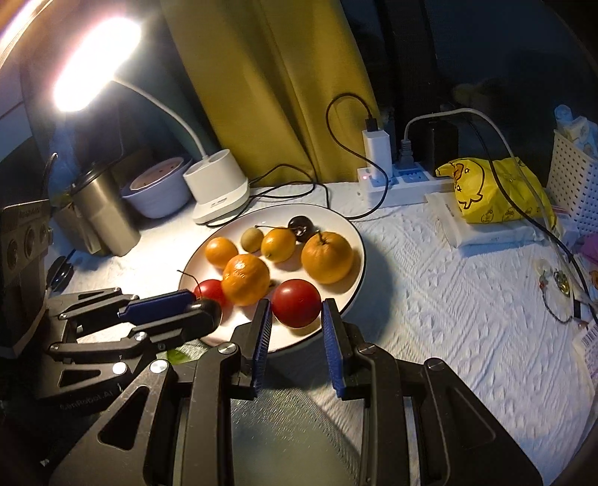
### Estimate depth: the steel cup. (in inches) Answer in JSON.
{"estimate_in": 11.0}

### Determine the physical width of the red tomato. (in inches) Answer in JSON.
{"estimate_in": 1.1}

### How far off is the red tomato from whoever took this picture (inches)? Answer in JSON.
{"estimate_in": 4.5}

